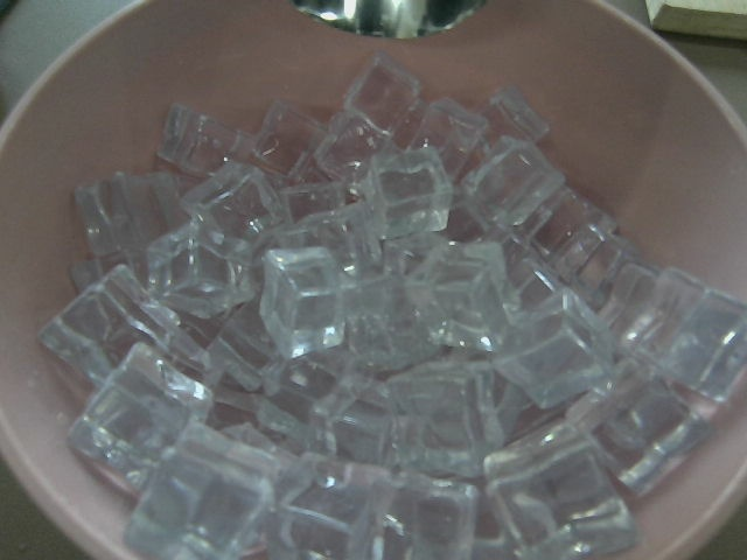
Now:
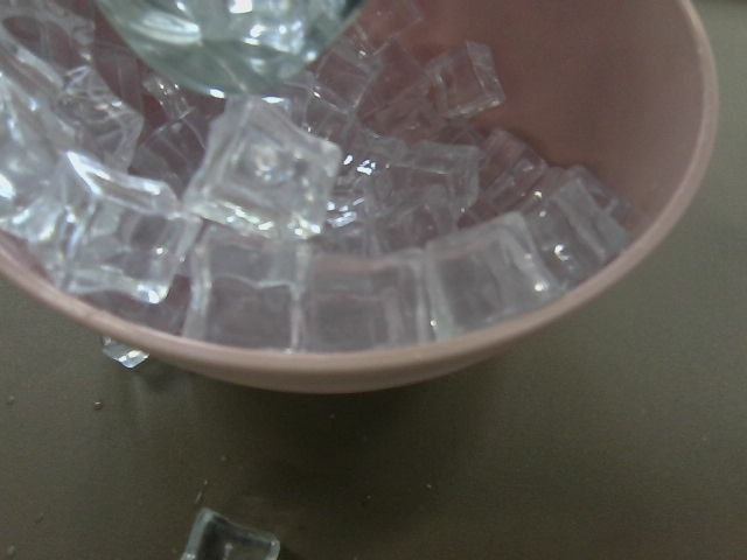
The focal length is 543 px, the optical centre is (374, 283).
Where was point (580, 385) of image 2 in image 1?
hidden
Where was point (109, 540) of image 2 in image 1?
out of view
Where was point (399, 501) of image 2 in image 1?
out of view
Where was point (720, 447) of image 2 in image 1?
out of view
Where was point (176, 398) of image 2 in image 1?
hidden
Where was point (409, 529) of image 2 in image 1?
out of view
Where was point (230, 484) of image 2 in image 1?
out of view
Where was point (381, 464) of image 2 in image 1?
out of view
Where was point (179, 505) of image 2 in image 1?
out of view
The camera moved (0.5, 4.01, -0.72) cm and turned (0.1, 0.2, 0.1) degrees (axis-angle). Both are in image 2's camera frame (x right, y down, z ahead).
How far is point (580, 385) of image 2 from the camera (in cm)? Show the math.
In image 1: hidden, so can't triangulate
Depth ≈ 20.1 cm
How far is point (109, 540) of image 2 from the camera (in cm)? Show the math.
In image 1: out of view, so can't triangulate
Depth ≈ 17.0 cm
